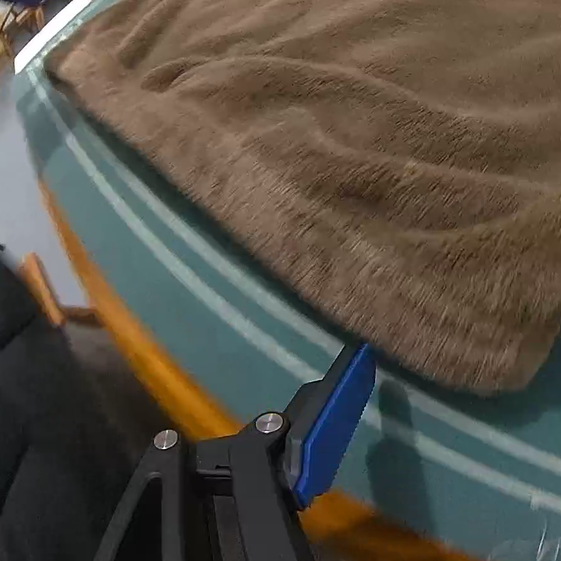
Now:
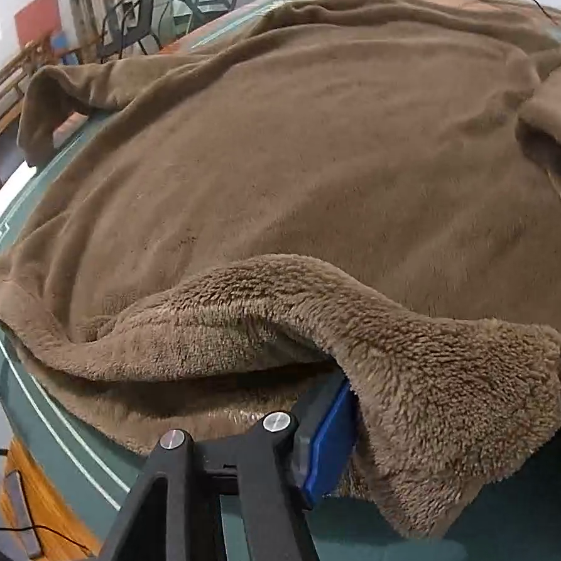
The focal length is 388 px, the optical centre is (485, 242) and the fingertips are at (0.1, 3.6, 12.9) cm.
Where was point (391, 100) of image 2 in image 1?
out of view
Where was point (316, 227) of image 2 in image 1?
[441, 8]
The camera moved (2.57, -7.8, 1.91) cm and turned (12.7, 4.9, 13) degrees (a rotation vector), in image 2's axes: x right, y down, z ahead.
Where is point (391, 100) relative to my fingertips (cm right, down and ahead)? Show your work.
Same point in image 1: out of view, so can't triangulate
Depth ~ 31.1 cm
Right of the camera ~ -8.1 cm
Down from the camera ~ -12.3 cm
From the fingertips = (right, down, depth) - fingertips = (-8.1, -12.3, 31.1) - (0.1, 3.6, 12.9) = (-8.2, -15.9, 18.2) cm
Is that point where the fingertips would close? no
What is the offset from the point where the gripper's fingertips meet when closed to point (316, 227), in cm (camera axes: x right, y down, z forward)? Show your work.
Same point in image 1: (441, 8)
Lens distortion: too large to triangulate
Depth ~ 21.5 cm
Right of the camera ~ -10.0 cm
Down from the camera ~ -0.9 cm
From the fingertips = (right, down, depth) - fingertips = (-10.0, -0.9, 21.5) - (0.1, 3.6, 12.9) = (-10.1, -4.5, 8.6) cm
Is that point where the fingertips would close? no
